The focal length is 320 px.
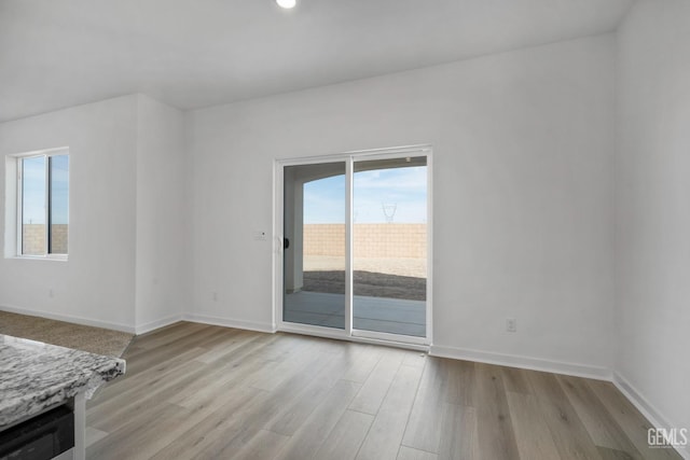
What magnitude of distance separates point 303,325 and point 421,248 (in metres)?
1.63

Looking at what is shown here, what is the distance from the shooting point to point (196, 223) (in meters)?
4.28

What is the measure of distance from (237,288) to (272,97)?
7.76 feet

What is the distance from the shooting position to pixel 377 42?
2.76m

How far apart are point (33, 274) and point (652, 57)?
696 cm

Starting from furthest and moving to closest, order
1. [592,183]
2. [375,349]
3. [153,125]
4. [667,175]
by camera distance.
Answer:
[153,125] → [375,349] → [592,183] → [667,175]

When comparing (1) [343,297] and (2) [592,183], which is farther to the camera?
(1) [343,297]

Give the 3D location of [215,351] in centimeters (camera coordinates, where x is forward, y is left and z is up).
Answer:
(320, 129, -121)

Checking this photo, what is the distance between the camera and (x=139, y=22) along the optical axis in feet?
8.19

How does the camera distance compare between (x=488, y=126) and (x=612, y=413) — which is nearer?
(x=612, y=413)

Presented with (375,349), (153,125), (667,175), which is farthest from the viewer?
(153,125)

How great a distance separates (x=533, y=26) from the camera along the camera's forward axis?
2555 mm

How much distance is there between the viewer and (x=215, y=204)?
4.16m

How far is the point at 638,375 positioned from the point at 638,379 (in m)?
0.03

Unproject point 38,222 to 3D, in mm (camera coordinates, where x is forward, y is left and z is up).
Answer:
(4695, 4475, 110)

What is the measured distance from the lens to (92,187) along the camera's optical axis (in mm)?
4004

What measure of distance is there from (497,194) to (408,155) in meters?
0.96

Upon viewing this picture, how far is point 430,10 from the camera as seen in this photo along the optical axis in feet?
7.76

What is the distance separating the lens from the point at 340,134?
11.6 feet

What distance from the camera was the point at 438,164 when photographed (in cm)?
314

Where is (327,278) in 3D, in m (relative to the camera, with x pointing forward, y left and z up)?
(3.73, 0.21, -0.56)

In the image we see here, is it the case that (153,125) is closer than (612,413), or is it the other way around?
(612,413)

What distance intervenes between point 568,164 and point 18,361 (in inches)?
133
